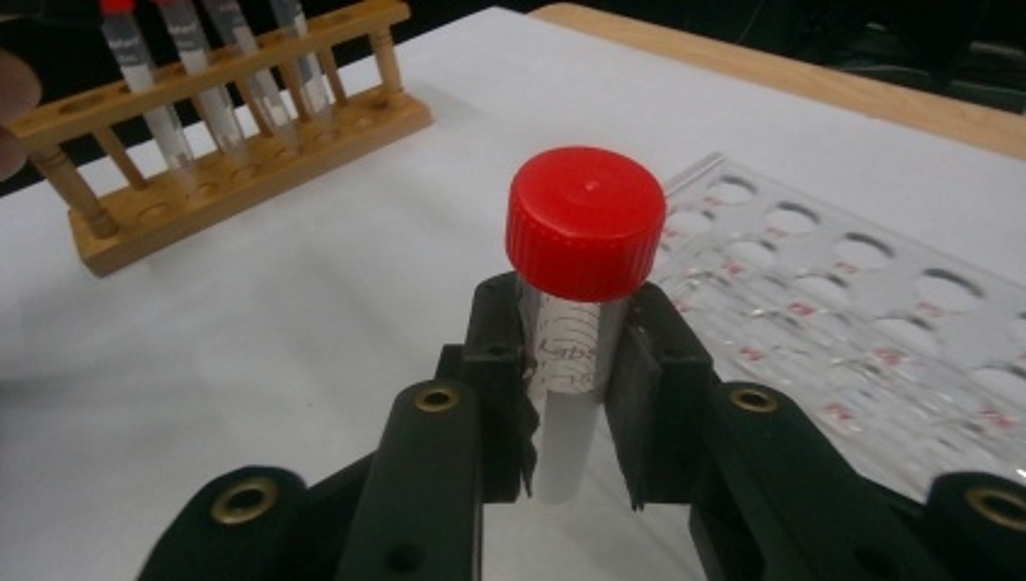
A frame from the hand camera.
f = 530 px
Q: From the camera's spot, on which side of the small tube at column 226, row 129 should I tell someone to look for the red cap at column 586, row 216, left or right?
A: Right.
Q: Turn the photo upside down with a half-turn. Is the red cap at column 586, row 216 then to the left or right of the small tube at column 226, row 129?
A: Left.
